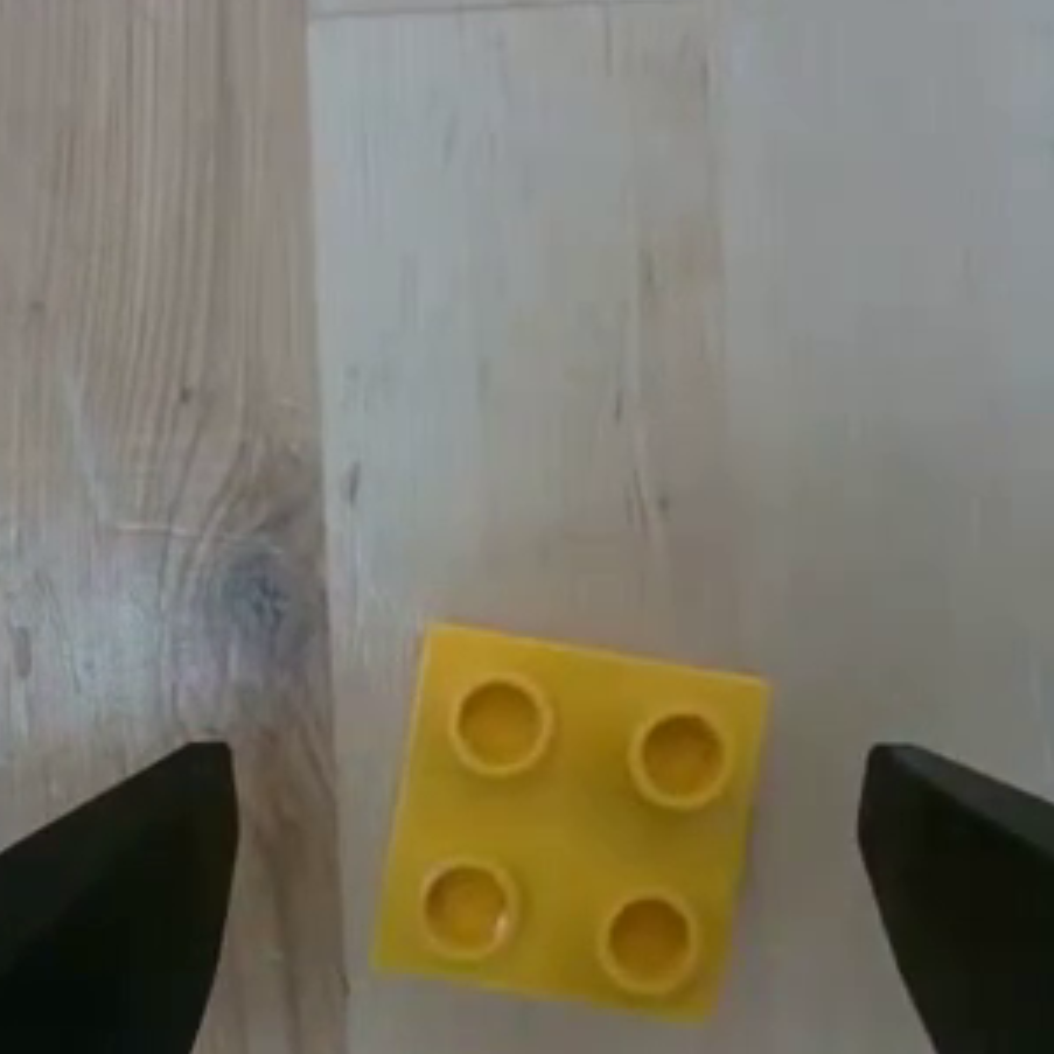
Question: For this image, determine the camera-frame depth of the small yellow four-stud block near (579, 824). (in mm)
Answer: 101 mm

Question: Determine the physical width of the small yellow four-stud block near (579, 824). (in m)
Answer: 0.031 m

